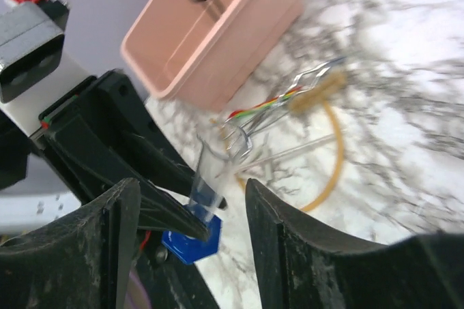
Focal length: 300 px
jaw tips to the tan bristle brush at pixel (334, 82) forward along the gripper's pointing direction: 25.0 centimetres
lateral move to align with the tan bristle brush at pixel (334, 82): right 18.8 centimetres
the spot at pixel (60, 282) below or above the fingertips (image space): below
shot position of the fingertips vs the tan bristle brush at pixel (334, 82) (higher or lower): lower
